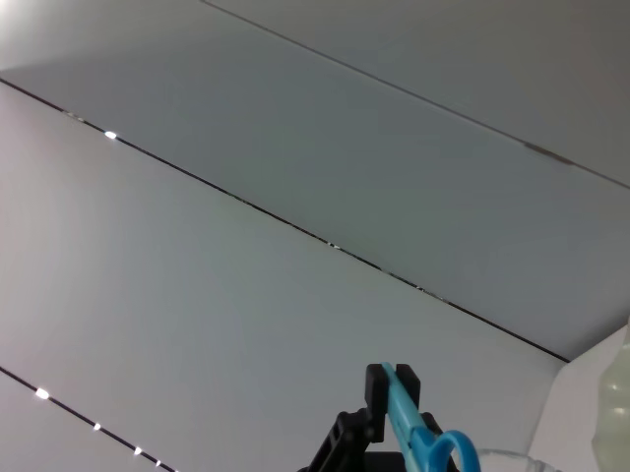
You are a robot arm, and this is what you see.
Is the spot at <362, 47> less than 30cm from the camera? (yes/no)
no
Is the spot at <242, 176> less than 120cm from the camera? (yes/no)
yes
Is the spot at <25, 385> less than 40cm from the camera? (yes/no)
no
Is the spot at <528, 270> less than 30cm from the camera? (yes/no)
no
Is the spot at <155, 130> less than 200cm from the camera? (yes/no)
yes
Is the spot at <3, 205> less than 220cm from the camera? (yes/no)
yes
